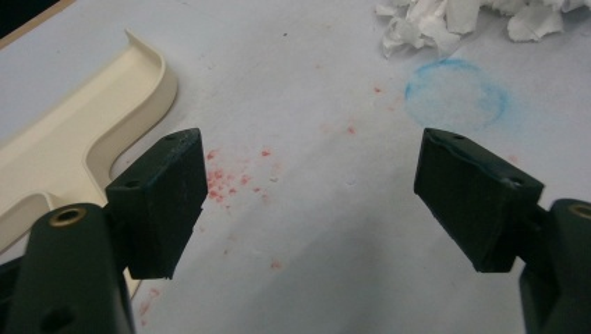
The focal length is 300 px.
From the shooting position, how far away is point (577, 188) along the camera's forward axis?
0.116 meters

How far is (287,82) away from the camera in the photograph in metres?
0.184

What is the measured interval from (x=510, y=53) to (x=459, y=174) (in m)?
0.113

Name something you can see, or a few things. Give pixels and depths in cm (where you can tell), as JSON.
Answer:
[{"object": "blue chalk ring", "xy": [455, 93]}, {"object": "scraps", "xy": [448, 21], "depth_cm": 17.2}, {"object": "dustpan", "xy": [75, 132], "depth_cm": 21.0}]

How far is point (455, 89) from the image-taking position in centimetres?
15.1

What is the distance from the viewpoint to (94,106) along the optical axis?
0.220 metres

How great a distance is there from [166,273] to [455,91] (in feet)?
0.492

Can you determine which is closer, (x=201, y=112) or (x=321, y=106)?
(x=321, y=106)

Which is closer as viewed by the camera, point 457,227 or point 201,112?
point 457,227

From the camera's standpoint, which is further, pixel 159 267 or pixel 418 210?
pixel 418 210

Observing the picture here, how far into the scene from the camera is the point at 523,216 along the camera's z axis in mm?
71

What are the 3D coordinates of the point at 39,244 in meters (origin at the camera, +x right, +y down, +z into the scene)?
(-0.052, 0.016, 0.061)

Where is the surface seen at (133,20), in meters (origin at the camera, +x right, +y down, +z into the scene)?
(-0.150, -0.136, 0.277)

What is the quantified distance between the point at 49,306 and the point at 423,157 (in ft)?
0.326

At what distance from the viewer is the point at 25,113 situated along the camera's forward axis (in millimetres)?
242

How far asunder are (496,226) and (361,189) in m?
0.067

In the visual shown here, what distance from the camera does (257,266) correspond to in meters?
0.132

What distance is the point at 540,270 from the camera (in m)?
0.066
